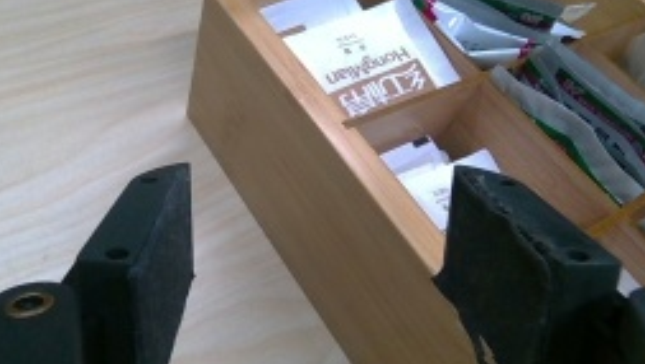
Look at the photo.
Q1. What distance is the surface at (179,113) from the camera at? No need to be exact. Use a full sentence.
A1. The distance between the lens and the surface at (179,113) is 264 millimeters.

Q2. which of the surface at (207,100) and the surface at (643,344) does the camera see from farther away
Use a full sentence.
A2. Of the pair the surface at (207,100) and the surface at (643,344), the one farther out is the surface at (207,100).

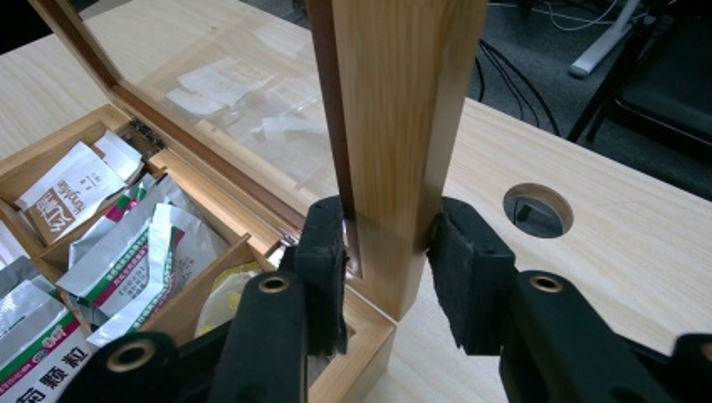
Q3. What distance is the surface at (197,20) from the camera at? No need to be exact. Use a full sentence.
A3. The distance between the lens and the surface at (197,20) is 444 millimeters.

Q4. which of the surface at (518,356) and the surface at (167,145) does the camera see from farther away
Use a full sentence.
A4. Of the pair the surface at (518,356) and the surface at (167,145), the one farther out is the surface at (167,145).

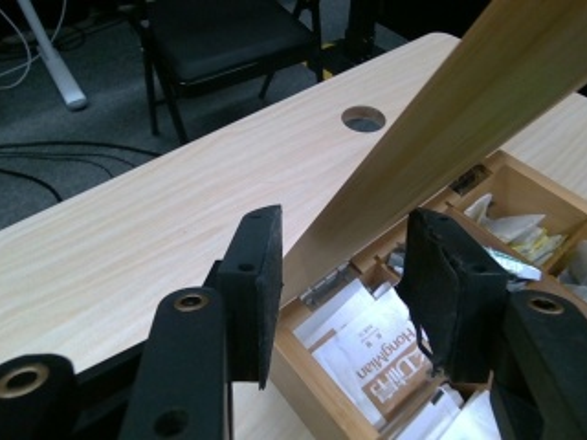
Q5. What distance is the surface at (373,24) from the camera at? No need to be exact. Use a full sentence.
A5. The distance between the lens and the surface at (373,24) is 1522 millimeters.

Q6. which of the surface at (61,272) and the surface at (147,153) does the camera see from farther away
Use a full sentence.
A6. Of the pair the surface at (61,272) and the surface at (147,153), the one farther out is the surface at (147,153).

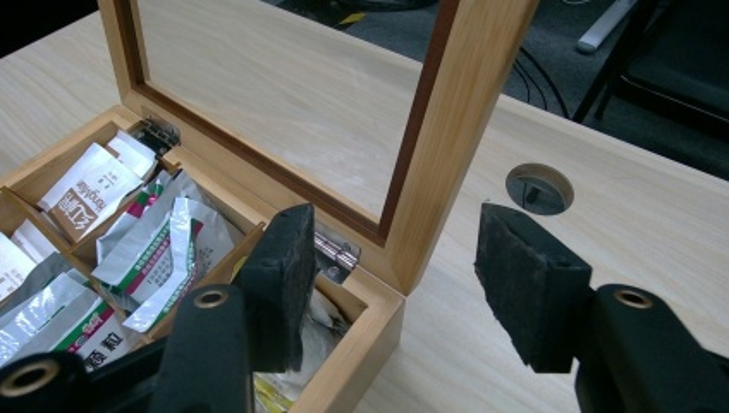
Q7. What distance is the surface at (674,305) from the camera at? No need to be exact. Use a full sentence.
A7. The distance between the lens and the surface at (674,305) is 232 millimeters.

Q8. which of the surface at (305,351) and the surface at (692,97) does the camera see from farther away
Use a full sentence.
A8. Of the pair the surface at (305,351) and the surface at (692,97), the one farther out is the surface at (692,97).

